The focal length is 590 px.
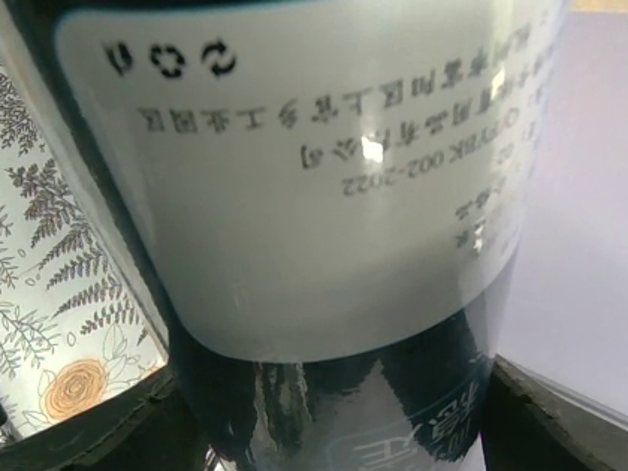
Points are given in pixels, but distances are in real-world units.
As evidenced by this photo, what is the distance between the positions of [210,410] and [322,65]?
0.212 feet

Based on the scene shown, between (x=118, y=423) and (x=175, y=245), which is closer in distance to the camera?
(x=175, y=245)

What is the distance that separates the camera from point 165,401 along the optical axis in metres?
0.11

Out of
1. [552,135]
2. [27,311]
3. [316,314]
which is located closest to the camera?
[316,314]

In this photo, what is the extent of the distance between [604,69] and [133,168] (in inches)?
27.11

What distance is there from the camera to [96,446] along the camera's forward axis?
0.281 feet

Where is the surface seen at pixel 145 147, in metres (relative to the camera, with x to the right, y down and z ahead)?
(-0.017, -0.009, 0.063)

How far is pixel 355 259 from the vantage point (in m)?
0.07

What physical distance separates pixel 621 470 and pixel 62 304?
0.29 meters

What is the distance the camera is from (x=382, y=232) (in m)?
0.07

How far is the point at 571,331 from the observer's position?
0.92 metres

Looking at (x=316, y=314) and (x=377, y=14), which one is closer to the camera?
(x=377, y=14)

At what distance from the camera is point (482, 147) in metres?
0.07

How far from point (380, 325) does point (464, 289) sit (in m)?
0.01

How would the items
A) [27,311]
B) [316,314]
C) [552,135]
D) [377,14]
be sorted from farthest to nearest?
[552,135]
[27,311]
[316,314]
[377,14]

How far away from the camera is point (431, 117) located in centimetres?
6.4

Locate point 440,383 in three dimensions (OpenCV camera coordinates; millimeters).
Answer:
(21, 25, 96)

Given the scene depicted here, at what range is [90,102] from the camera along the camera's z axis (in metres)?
0.06

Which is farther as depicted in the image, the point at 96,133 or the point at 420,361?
the point at 420,361

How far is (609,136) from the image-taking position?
2.225ft

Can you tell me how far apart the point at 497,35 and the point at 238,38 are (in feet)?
0.09

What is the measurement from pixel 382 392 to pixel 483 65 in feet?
0.17

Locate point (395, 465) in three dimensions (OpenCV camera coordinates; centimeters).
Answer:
(1.5, 4.3, 10.4)
